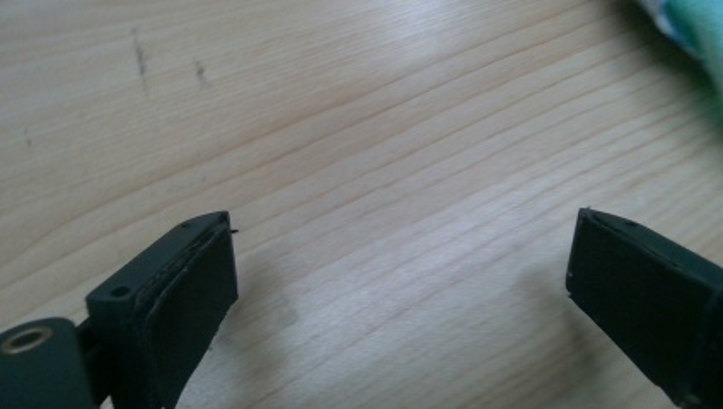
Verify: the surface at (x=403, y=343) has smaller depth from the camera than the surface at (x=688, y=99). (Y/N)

Y

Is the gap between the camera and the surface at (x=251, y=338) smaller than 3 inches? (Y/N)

N

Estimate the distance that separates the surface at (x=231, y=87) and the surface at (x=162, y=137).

1.2 inches

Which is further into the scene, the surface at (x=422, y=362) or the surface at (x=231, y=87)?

the surface at (x=231, y=87)

